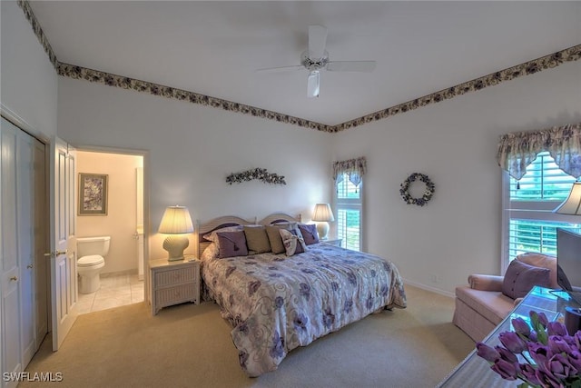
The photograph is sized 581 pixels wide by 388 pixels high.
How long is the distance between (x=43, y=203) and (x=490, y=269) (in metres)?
5.12

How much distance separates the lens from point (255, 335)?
204 cm

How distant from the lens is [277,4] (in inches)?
79.2

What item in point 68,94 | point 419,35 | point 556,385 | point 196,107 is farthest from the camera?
point 196,107

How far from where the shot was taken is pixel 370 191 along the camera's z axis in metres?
4.65

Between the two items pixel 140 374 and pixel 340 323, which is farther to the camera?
pixel 340 323

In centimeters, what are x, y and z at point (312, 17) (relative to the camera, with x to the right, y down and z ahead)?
(19, -150, 214)

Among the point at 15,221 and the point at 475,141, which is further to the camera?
the point at 475,141

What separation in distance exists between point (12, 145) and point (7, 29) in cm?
80

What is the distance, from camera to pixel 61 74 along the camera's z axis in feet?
9.52

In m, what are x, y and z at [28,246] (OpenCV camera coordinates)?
(-2.29, 0.46, 2.19)

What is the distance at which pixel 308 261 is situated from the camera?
306 cm

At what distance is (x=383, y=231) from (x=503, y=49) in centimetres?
289

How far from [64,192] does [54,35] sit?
151 cm

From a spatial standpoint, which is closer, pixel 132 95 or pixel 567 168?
pixel 567 168

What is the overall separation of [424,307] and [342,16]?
3.40m

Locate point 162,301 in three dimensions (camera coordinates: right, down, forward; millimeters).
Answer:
(-1574, 1312, 3070)

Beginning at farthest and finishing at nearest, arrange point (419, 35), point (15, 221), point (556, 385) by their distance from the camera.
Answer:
point (419, 35), point (15, 221), point (556, 385)

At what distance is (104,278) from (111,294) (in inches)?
35.1

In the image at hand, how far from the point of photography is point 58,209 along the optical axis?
2398mm

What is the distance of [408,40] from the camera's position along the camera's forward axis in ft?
7.98

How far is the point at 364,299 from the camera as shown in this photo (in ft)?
9.12

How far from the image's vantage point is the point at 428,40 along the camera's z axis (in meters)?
2.43
